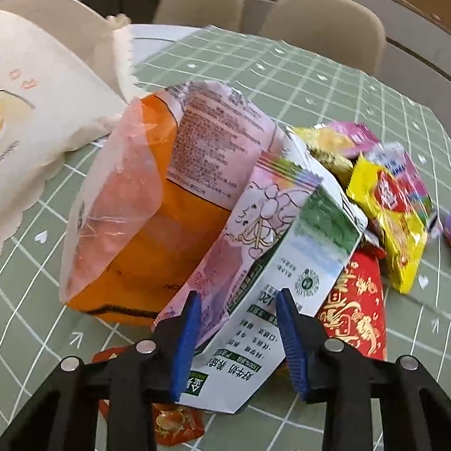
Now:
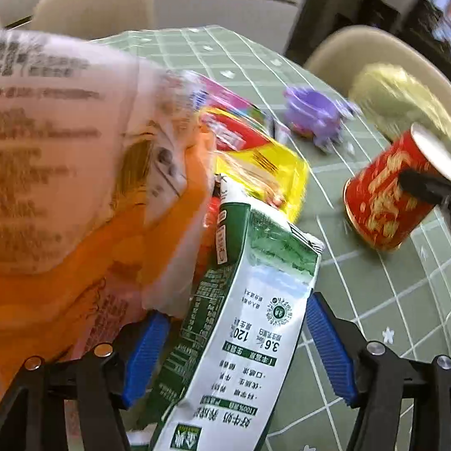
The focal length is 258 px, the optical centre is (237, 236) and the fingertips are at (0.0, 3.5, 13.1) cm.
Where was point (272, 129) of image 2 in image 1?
[432, 223]
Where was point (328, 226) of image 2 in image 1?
[425, 317]
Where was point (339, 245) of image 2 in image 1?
[424, 334]
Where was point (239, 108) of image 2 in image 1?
[418, 193]
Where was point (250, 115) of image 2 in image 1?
[423, 203]
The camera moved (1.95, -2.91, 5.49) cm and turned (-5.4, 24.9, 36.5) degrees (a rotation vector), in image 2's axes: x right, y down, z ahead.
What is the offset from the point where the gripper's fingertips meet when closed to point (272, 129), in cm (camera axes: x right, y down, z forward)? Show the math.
Same point in image 1: (432, 223)
Lens distortion: too large to triangulate
Depth by eye ≈ 20.2 cm
Right of the camera ≈ 3.0 cm
Down from the camera ≈ -9.0 cm
From the fingertips = (right, down, depth) - fingertips = (3.0, -9.0, 20.2) - (0.0, 3.5, 13.1) = (3.0, -12.5, 7.1) cm
Would closing now pinch that exact spot? no
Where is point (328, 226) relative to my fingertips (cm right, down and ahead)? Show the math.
Same point in image 1: (425, 317)
Lens distortion: too large to triangulate
Depth by eye ≈ 19.8 cm
Right of the camera ≈ 7.3 cm
Down from the camera ≈ -0.8 cm
From the fingertips = (right, down, depth) - fingertips = (7.3, -0.8, 19.8) - (0.0, 3.5, 13.1) = (7.3, -4.3, 6.7) cm
Would closing now pinch that exact spot? no
